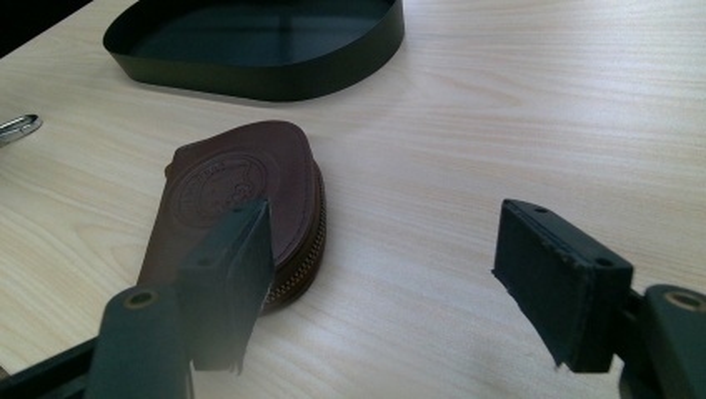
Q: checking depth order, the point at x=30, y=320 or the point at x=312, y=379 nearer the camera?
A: The point at x=312, y=379
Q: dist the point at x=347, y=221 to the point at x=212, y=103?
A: 0.166 m
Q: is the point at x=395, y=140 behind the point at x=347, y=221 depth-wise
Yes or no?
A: Yes
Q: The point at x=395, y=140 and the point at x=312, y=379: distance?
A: 0.134 m
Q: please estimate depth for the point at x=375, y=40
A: 0.246 m
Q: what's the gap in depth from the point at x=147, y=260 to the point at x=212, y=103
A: 0.112 m
